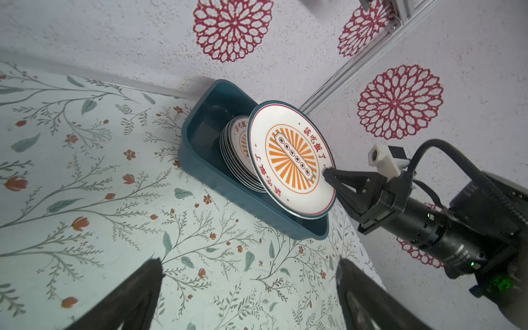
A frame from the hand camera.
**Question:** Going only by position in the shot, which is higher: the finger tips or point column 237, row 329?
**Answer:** The finger tips

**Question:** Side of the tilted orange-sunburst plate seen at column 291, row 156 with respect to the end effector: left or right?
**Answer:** Right

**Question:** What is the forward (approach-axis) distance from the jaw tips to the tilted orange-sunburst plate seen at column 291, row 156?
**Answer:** 203 mm

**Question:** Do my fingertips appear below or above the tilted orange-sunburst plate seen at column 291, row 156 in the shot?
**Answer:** Below

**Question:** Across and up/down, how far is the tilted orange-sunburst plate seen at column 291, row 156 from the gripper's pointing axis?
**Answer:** 72 mm to the right; 34 mm down

